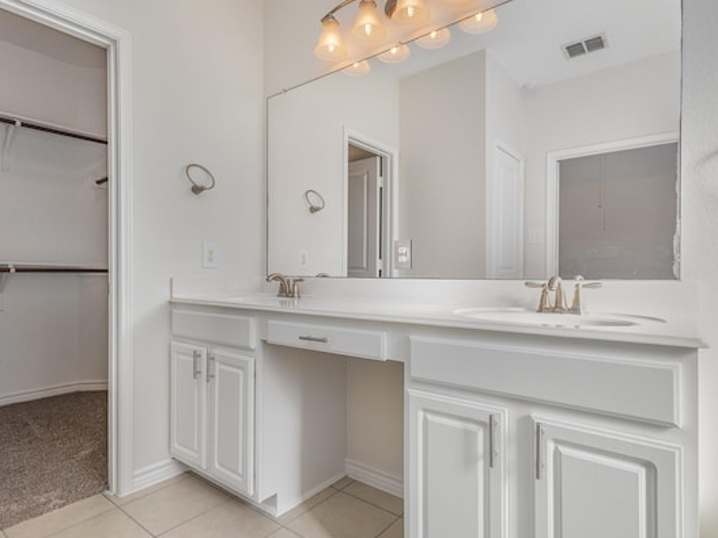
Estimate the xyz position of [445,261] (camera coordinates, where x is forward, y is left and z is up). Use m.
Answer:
(1.69, -0.36, 0.03)

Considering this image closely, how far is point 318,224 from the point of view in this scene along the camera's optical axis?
220 centimetres

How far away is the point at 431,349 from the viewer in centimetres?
112

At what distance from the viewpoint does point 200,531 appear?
1574mm

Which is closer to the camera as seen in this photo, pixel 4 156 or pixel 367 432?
pixel 367 432

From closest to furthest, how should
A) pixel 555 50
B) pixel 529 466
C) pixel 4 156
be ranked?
pixel 529 466 < pixel 555 50 < pixel 4 156

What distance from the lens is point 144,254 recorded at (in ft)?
6.30

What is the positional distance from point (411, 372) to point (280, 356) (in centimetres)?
67

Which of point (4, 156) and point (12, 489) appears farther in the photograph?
point (4, 156)

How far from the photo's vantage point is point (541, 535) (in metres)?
0.93

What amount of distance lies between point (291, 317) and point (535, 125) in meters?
1.12

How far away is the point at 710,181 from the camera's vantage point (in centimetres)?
112

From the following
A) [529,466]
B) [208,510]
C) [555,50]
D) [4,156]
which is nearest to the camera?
[529,466]

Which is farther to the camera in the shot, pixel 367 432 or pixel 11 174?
pixel 11 174

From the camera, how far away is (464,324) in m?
1.04

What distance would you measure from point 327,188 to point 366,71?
0.59 metres

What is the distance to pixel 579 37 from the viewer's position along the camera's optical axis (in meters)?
1.40

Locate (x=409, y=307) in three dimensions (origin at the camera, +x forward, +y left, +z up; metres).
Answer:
(1.47, -0.18, -0.14)

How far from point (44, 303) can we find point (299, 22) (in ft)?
9.14

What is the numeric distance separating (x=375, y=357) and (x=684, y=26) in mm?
1319

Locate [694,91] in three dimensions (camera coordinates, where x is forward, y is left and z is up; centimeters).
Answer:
(115, -96, 51)

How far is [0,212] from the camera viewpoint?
9.87ft

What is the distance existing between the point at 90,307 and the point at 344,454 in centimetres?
262
